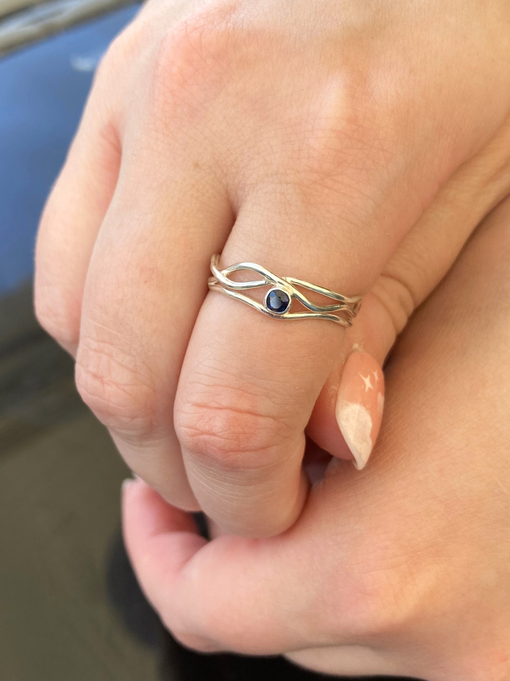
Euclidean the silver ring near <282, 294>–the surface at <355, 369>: 0.02 m.
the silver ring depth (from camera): 0.10 m.
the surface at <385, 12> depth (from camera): 0.11 m.
